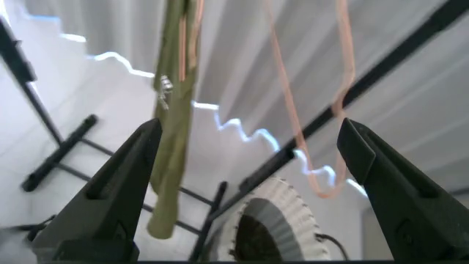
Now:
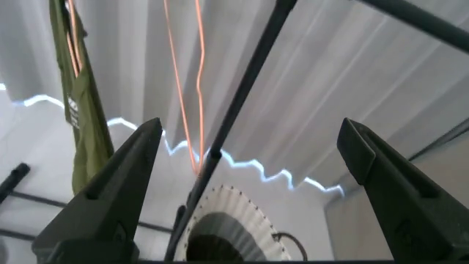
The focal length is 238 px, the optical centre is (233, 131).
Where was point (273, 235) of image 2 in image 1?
[316, 235]
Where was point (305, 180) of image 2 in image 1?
[347, 180]
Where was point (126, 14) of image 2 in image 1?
out of view
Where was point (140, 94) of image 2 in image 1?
[203, 67]
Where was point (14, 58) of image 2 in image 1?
[95, 14]
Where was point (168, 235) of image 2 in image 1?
[208, 206]
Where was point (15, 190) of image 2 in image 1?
[85, 137]
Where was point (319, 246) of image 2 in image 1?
[349, 249]
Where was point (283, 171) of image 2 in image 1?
[326, 168]
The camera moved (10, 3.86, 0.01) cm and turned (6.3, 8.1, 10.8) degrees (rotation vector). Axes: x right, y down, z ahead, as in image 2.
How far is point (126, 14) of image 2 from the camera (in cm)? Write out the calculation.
Match in image 1: out of view, so can't triangulate
Depth by eye ≈ 91.0 cm
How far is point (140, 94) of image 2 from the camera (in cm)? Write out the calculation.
Match in image 1: (203, 67)
Lens distortion: small
Without the rotation = (203, 67) rotated by (-6.3, -8.1, -10.8) degrees = (160, 103)
Shift in x = 160 − 140 = 20 px
Pixels from centre = 160 − 233 = -73 px
Depth = (focal length × move right − pixels from centre × move ahead) ÷ shift = (238 × 10 − (-73) × 0.01) ÷ 20 = (2380 − (-0.73)) ÷ 20 = 2380.73 ÷ 20 = 119.0 cm
